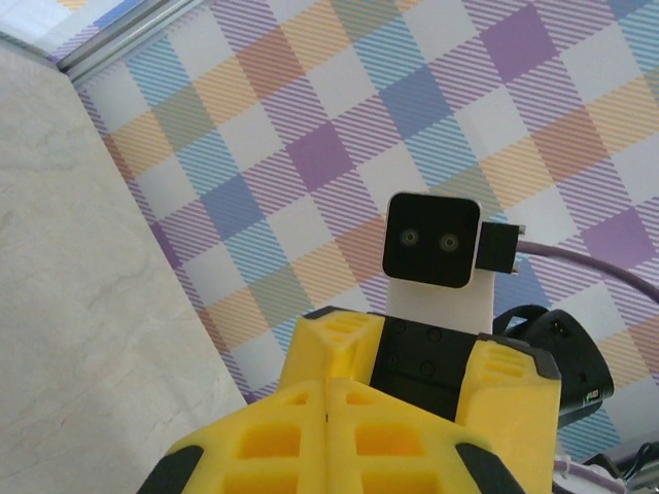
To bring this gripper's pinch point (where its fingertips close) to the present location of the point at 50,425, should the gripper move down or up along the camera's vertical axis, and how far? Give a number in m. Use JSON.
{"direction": "down", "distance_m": 0.119}

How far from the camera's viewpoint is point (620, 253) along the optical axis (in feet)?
2.086

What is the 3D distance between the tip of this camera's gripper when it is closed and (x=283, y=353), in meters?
0.648

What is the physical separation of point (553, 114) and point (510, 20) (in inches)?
6.32

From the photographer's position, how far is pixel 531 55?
0.619m

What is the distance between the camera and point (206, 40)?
2.224 ft

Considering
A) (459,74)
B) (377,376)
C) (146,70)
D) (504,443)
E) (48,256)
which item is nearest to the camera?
(504,443)

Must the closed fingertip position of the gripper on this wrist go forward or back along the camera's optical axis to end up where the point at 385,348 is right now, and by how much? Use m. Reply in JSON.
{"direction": "forward", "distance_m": 0.083}

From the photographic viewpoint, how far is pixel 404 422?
7.0 cm

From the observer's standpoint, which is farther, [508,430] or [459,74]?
[459,74]

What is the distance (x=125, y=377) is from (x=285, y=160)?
407mm

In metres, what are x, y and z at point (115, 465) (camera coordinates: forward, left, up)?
(0.387, 0.201, -0.211)

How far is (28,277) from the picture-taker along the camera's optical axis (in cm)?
40.0

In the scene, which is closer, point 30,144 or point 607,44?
point 30,144

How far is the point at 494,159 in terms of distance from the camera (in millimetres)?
643

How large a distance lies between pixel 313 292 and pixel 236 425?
2.082ft

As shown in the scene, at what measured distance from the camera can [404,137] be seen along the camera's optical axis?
2.154ft

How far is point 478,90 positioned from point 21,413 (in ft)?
2.288

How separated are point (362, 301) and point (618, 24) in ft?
1.885

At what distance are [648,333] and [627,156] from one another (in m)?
0.287

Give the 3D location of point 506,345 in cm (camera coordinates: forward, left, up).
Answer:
(15.4, -7.0, -3.7)

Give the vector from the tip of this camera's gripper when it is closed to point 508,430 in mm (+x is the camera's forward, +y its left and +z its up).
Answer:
(5, -44, -9)

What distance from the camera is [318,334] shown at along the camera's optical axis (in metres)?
0.123

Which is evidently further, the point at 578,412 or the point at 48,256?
the point at 48,256

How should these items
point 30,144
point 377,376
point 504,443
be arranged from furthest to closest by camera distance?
point 30,144
point 377,376
point 504,443

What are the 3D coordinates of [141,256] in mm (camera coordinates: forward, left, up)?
(595, 269, -12)

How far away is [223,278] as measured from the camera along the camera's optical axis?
71.8 centimetres
